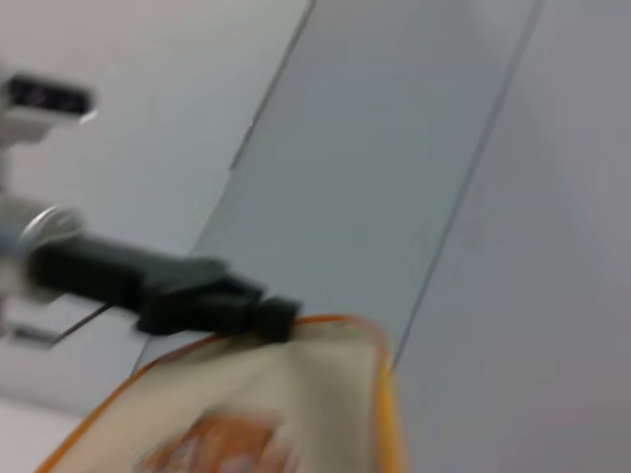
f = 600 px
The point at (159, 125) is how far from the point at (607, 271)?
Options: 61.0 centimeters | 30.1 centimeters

61.0 centimeters

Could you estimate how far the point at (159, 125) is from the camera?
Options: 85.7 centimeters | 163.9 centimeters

85.7 centimeters

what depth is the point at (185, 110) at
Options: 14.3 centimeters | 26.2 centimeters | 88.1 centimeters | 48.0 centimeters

88.1 centimeters

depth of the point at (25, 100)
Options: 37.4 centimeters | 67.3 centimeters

37.4 centimeters

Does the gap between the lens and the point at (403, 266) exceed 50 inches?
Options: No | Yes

No

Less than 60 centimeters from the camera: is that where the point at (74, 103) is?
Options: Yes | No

Yes

